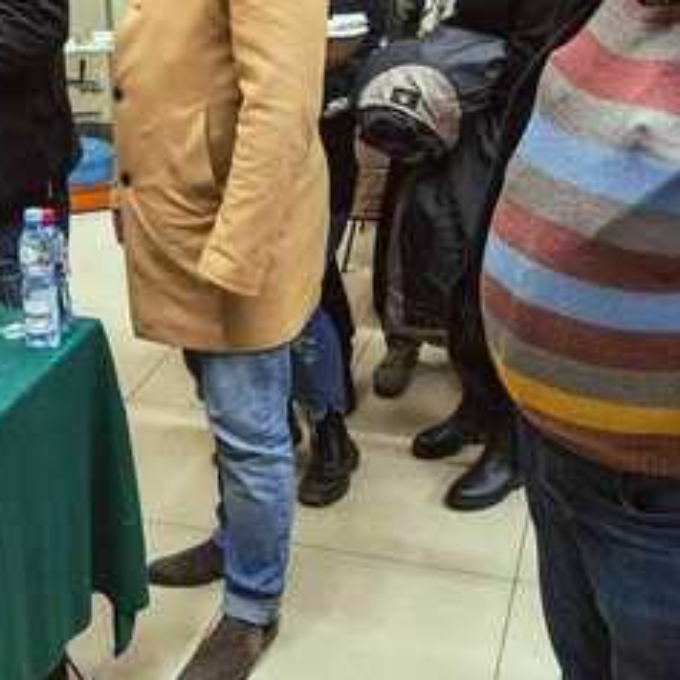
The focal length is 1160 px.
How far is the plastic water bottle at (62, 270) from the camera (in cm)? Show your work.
Opposite edges: (56, 210), (64, 319)
True size ≈ 18.2 cm
Size in the image = √((64 - 56)² + (319 - 210)²) = 109 px
Depth = focal length × true size / size in the image = 1160 × 18.2 / 109 = 193.7 cm
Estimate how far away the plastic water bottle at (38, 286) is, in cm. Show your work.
Opposite edges: (39, 207), (43, 348)
True size ≈ 22.3 cm
Size in the image = √((43 - 39)² + (348 - 207)²) = 141 px
Depth = focal length × true size / size in the image = 1160 × 22.3 / 141 = 183.5 cm
